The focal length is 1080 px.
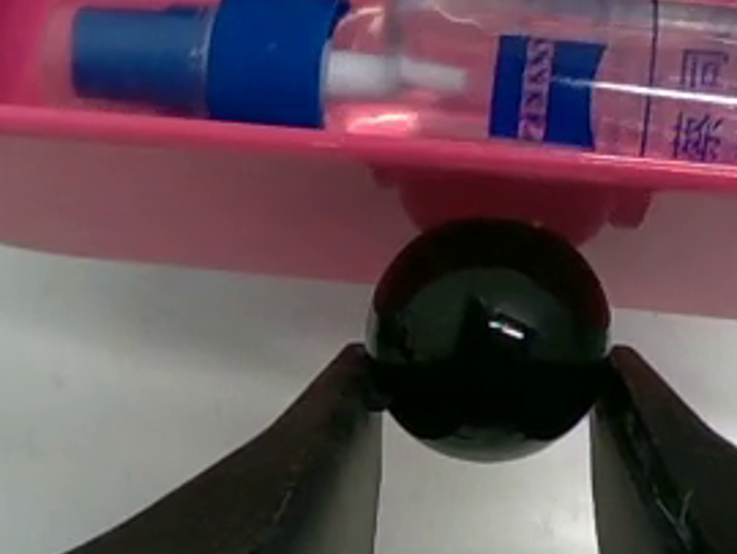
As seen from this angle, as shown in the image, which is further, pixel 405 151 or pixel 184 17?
pixel 184 17

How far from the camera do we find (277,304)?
0.305 meters

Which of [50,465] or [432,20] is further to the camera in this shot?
[50,465]

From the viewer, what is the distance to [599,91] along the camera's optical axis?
0.429 feet

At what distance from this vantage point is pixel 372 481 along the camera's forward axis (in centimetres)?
14.2

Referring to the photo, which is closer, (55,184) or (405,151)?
(405,151)

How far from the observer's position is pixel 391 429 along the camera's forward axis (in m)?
0.290

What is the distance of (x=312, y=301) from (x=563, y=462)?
81 millimetres

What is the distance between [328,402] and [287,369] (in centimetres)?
17.6

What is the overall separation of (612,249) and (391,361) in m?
0.033

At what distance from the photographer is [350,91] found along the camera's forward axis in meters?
0.139

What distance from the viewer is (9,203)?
0.151 metres

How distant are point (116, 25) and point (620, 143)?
7.0 cm

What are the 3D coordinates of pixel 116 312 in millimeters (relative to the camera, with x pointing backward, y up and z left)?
(-310, -9, 69)

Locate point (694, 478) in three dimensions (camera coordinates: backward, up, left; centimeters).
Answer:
(-9.4, -1.8, -2.9)

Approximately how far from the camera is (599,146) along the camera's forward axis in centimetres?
12.9

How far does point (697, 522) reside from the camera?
8.5cm
